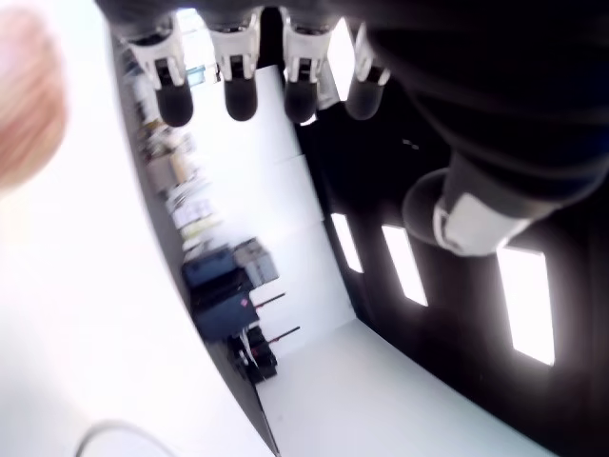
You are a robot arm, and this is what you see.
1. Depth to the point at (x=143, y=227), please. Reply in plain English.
The camera is separated from the point at (x=143, y=227) by 0.636 meters.
